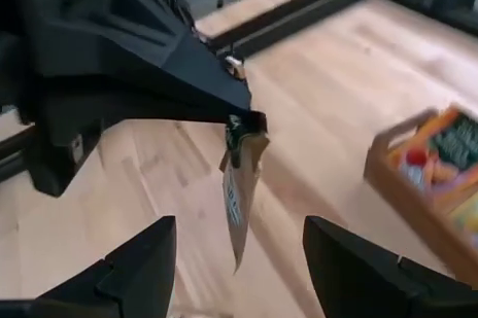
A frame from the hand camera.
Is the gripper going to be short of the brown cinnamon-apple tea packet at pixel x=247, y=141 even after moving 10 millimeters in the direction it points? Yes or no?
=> Yes
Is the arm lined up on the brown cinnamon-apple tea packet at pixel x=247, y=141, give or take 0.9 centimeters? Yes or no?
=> No
